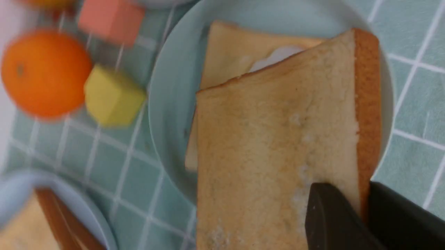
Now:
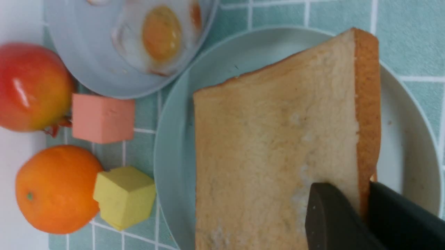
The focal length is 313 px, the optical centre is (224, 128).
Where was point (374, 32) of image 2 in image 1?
[375, 10]
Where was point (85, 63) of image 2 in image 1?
out of view
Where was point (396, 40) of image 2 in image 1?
[389, 22]
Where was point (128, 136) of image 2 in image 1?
[130, 41]
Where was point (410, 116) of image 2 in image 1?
[382, 82]
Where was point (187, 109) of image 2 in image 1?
[196, 32]
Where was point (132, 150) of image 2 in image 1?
[128, 57]
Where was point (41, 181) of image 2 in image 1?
[36, 56]
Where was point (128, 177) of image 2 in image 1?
[122, 78]
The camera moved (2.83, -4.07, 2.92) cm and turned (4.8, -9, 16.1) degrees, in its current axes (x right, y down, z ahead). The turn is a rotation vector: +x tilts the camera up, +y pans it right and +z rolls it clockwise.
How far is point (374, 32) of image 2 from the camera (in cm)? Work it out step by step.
In image 1: (375, 10)
Lens distortion: small
With the camera's turn undone = (375, 10) rotated by (-4.8, 9, -16.1) degrees = (395, -15)
Shift in y = -15 - 32 = -47 px
Pixels from centre = -15 - 128 = -143 px
Depth = (focal length * move down - pixels from centre * move ahead) / shift = (313 * (-4.07) - (-143) * 2.92) / (-47) = (-1273.91 - (-417.56)) / (-47) = -856.35 / (-47) = 18.2 cm
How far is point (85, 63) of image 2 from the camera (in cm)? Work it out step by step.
In image 1: out of view, so can't triangulate
Depth: about 28.5 cm
